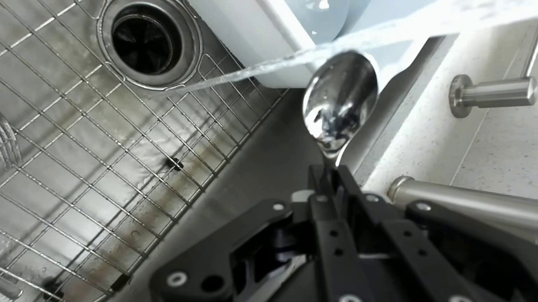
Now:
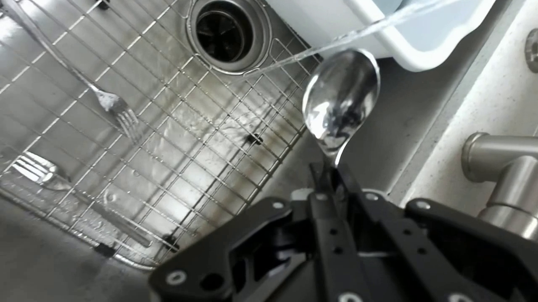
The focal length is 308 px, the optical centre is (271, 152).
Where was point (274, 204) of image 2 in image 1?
on the gripper
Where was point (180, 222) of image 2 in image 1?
[68, 264]
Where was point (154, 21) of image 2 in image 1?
[53, 17]
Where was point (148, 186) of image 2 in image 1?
[26, 218]
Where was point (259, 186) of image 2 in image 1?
[174, 218]
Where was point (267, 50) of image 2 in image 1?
[195, 66]
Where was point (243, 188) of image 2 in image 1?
[154, 220]
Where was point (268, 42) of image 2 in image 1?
[198, 56]
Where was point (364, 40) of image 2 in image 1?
[296, 68]
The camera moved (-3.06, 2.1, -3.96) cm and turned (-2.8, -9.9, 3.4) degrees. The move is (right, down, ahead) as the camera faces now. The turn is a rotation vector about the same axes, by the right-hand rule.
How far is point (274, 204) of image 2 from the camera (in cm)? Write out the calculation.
In image 1: it moves with the camera, so can't triangulate
Estimated depth ≈ 12.0 cm
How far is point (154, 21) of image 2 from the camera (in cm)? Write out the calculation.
In image 1: (53, 17)
Lens distortion: small
With the camera's turn undone = (53, 17) rotated by (2.8, 9.9, -3.4) degrees = (114, 24)
Shift in x = 114 - 154 = -40 px
Pixels from centre = 114 - 271 = -157 px
Depth = (focal length · move right - pixels from centre · move ahead) / shift = (308 · (-3.06) - (-157) · (-3.96)) / (-40) = (-942.48 - 621.72) / (-40) = -1564.2 / (-40) = 39.1 cm
